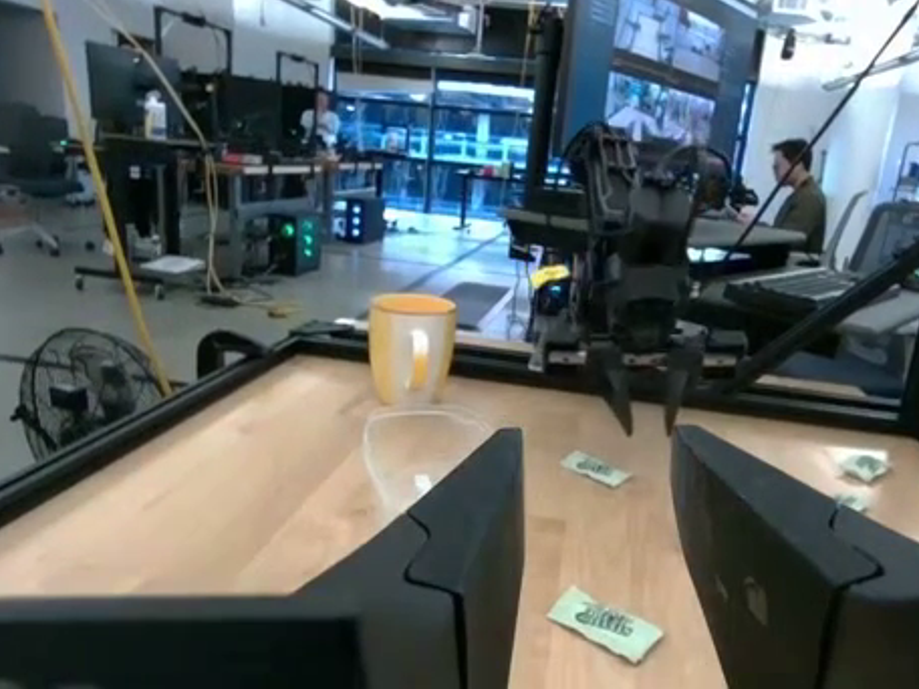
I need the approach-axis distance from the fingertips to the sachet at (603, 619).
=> 200 mm
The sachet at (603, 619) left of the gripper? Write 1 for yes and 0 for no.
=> 0
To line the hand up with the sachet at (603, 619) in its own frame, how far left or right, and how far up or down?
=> right 29 mm, then down 228 mm
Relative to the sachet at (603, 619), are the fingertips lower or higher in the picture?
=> higher
